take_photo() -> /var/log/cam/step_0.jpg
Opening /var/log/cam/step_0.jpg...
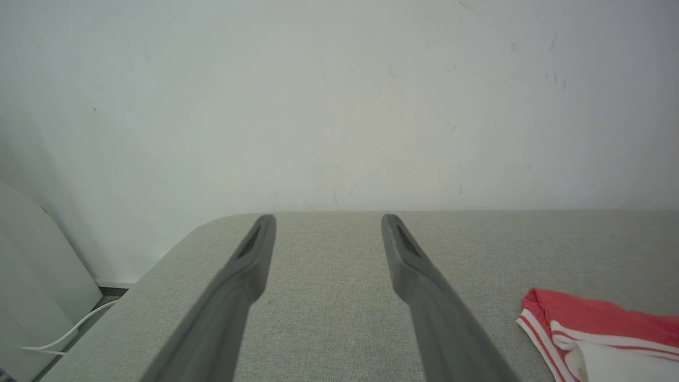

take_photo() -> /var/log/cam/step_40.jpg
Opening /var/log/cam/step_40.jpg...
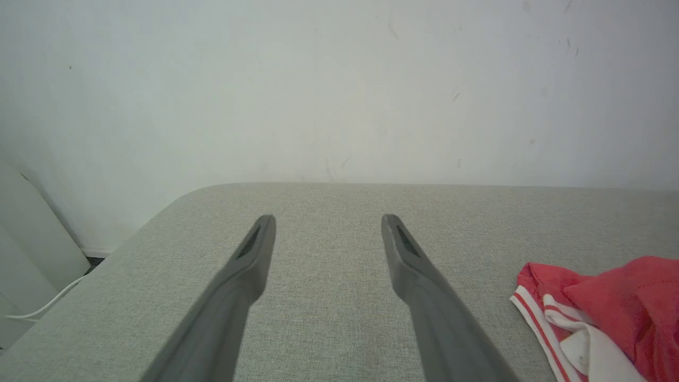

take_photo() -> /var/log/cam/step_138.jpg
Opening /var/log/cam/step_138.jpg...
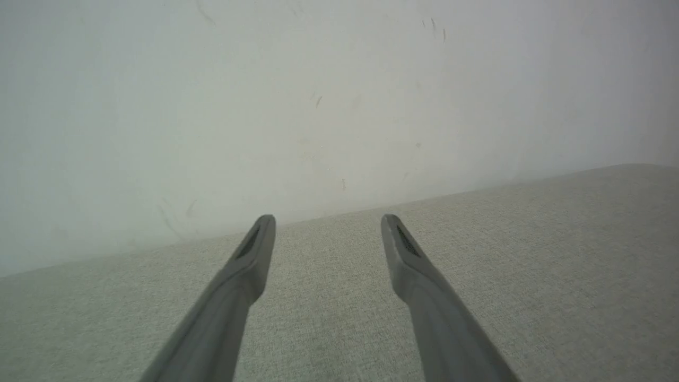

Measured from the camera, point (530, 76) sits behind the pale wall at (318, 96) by eight centimetres.
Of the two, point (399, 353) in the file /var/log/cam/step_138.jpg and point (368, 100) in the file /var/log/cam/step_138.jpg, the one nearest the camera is point (399, 353) in the file /var/log/cam/step_138.jpg.
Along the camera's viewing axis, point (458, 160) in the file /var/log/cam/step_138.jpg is forty-five centimetres out.
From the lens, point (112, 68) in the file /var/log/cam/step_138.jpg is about twenty-seven centimetres away.
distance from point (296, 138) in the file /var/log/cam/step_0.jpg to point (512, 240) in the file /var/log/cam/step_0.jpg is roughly forty centimetres
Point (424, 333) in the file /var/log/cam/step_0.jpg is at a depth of seven centimetres.
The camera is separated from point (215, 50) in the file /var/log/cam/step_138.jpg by twenty-eight centimetres.
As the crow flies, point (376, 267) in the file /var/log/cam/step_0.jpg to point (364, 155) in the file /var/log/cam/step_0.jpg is twenty-six centimetres.
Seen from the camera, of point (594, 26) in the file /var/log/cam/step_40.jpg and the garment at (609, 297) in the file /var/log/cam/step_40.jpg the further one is point (594, 26) in the file /var/log/cam/step_40.jpg.
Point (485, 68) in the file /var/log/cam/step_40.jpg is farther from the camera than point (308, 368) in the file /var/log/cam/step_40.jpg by twenty-three centimetres.
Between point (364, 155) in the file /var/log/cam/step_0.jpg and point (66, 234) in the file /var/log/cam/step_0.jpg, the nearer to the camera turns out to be point (364, 155) in the file /var/log/cam/step_0.jpg.
